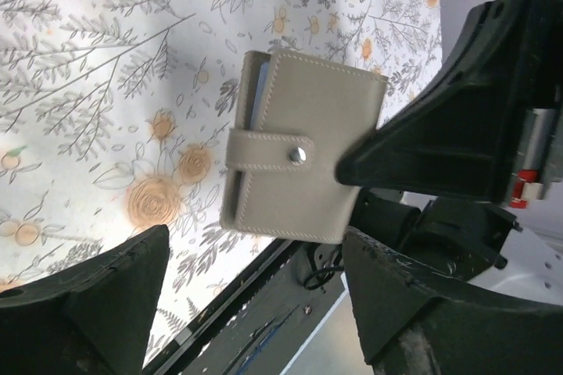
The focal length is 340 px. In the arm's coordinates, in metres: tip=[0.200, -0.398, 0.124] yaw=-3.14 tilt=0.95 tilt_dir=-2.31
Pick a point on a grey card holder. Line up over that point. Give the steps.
Grey card holder: at (305, 120)
Spot straight below the gripper: (139, 191)
Offset right in the picture ≈ 0.052 m
Offset up in the picture ≈ 0.048 m
Picture right, in the arm's axes = (cos(yaw), sin(yaw)) = (cos(-3.14), sin(-3.14)) = (-1.000, -0.002)
Picture up, in the arm's axes = (-sin(yaw), cos(yaw)) = (0.002, -1.000)
Move = offset right × picture right + offset up × picture up = 0.052 × (-1.000, -0.002) + 0.048 × (0.002, -1.000) = (-0.052, -0.048) m
Target = tip + move = (0.200, -0.398) + (-0.052, -0.048) = (0.148, -0.446) m
Length of the move = √((-0.052)² + (-0.048)²) = 0.071 m
Lined up before moving (within 0.02 m)? 0.071 ≥ 0.02, so no
